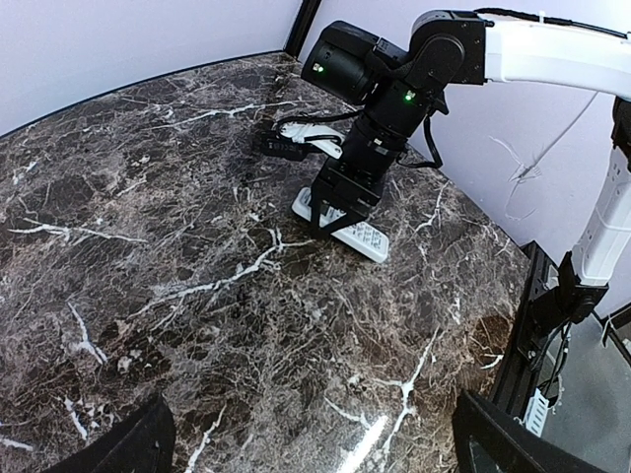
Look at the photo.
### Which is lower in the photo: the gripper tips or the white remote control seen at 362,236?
The gripper tips.

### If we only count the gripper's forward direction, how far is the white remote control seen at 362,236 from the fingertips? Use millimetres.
~315 mm.

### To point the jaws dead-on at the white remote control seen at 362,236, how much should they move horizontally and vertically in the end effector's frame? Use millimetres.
Right 63 mm, down 79 mm.

